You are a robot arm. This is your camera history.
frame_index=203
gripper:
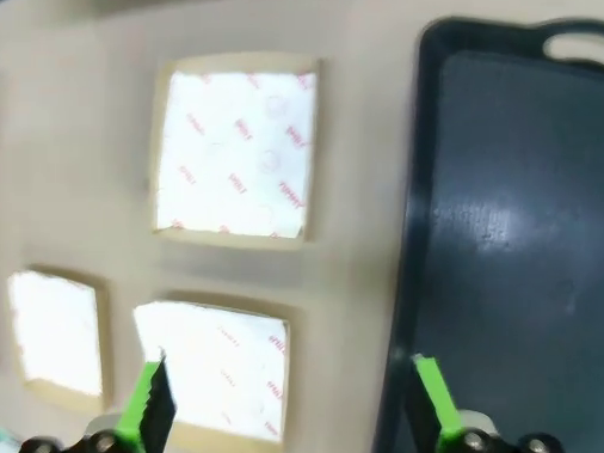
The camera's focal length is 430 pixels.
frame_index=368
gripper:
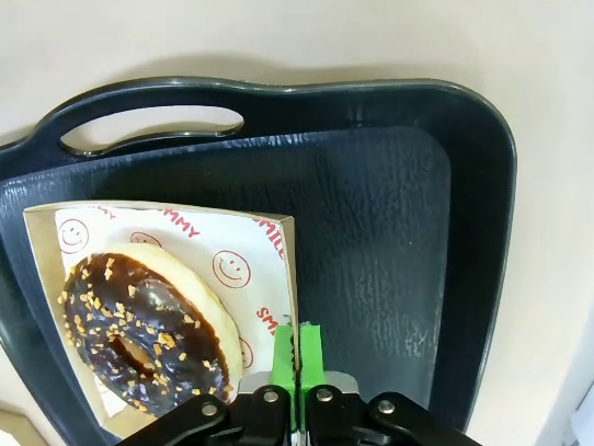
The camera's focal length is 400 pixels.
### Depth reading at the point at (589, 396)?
It's 136.7 cm away.

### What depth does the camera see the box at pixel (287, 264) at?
Close to 14.4 cm.

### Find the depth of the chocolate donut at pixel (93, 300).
Estimated at 15.1 cm.

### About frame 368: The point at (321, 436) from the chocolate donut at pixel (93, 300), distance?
~11.6 cm

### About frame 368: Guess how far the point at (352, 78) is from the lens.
Roughly 15.0 cm.

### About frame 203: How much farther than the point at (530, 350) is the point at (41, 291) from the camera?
The point at (41, 291) is farther by 9.8 cm.

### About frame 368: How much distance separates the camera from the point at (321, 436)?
The camera is 8.3 cm from the point at (321, 436).

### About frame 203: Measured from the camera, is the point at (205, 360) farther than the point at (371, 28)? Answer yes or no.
yes

